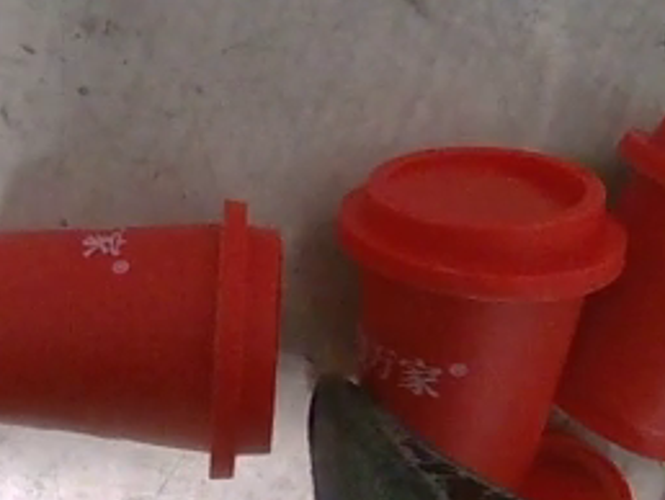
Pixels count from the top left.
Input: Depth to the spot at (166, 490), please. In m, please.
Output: 0.158 metres
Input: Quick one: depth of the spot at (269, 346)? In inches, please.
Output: 4.9 inches
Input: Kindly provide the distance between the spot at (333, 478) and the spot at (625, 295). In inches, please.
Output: 1.9 inches
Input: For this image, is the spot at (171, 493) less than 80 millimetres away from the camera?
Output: no
